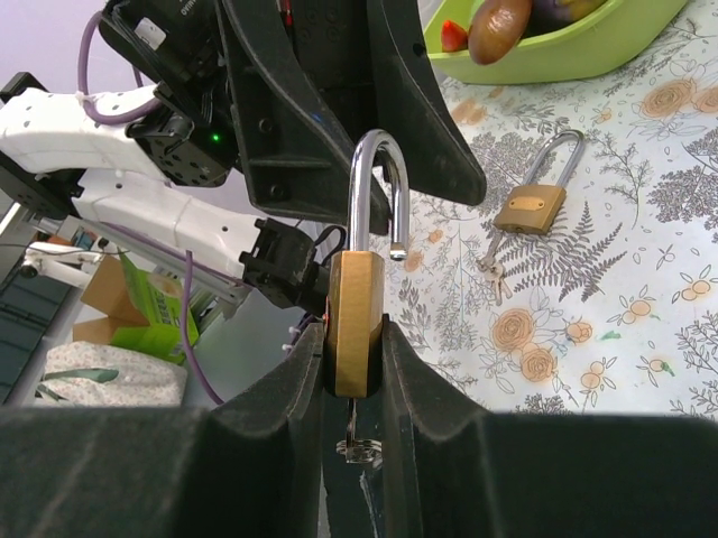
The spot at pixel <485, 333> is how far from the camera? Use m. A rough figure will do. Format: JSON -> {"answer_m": 0.39}
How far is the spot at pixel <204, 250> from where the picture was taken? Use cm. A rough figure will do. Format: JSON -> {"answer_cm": 49}
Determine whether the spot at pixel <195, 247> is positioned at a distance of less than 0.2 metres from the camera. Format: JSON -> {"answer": false}
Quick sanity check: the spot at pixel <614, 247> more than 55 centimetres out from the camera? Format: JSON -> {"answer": false}
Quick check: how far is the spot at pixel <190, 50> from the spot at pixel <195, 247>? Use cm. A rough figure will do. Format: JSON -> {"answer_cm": 28}
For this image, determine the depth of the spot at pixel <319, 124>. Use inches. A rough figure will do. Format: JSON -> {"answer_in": 7}
